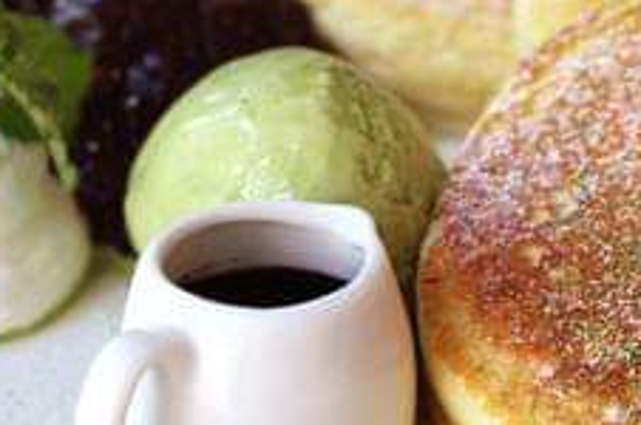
- Tell me the distance between the camera and the small white creamer pitcher located at (256, 375).
- 41.8 cm.
- What distance is the surface at (435, 72) from the camera at?
- 52.8 cm.
- distance camera the scoop of green ice cream located at (287, 148)
- 45.6 cm.
- I'd like to know the distance between the small white creamer pitcher located at (256, 375) and the scoop of green ice cream located at (287, 148).
- 4.9 cm.
- Could you estimate how far the surface at (35, 89) is from the camera?
- 47.4 cm.
- How far into the scene is the surface at (347, 335), counting from the camera?
- 42.0 cm.
